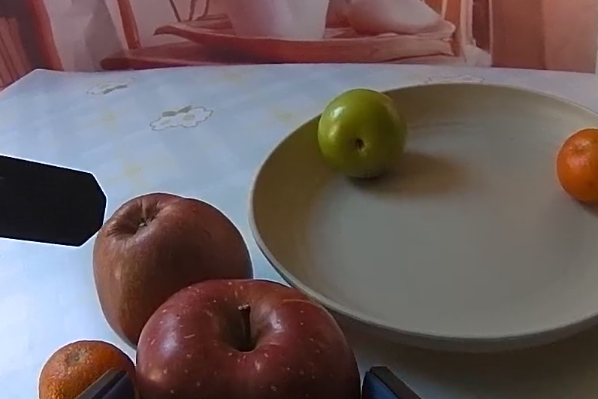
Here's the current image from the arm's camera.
Approaching the red apple at <245, 370> to sweep it apart from the small orange at <592, 164>: come at it from the right or left, in camera terms? Answer: right
Turn the photo upside down with a half-turn. Is the small orange at <592, 164> then to the right or left of the green apple at <362, 129>? Answer: left
For a person facing the camera, which one is on their right, the green apple at <362, 129> or the red apple at <245, 370>? Answer: the red apple
Ranking the objects by how close they appear to the image's bottom edge, closest first, does the red apple at <245, 370> rank above the small orange at <592, 164>? Answer: yes
